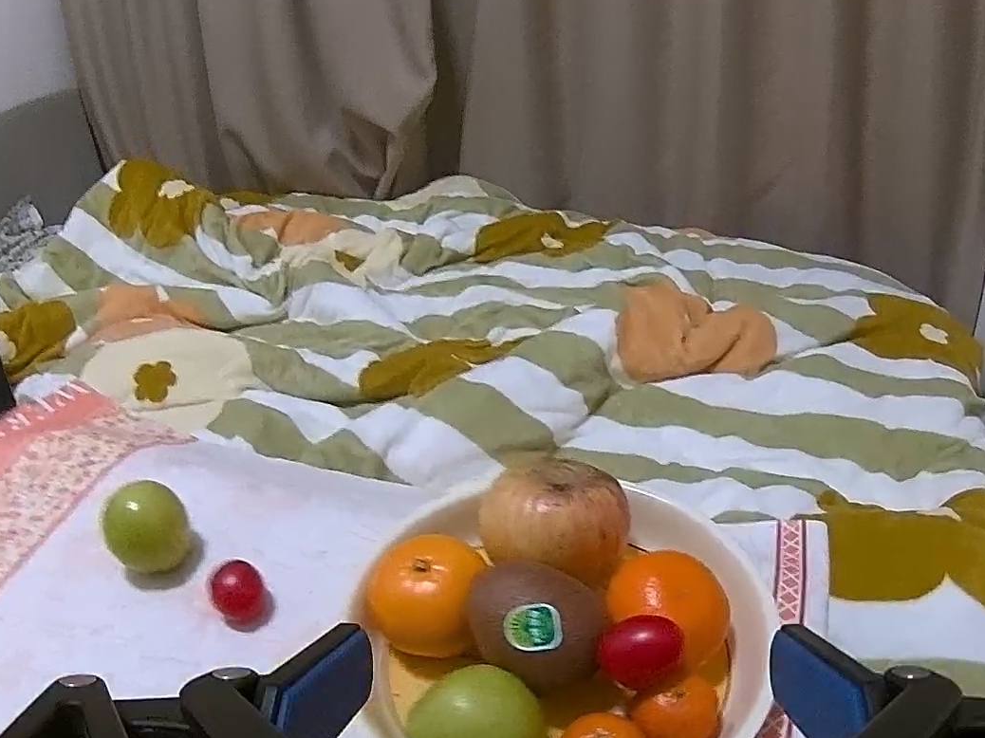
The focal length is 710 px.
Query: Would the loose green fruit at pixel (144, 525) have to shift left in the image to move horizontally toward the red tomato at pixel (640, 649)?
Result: no
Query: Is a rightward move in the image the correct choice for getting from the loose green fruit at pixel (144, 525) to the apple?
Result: yes
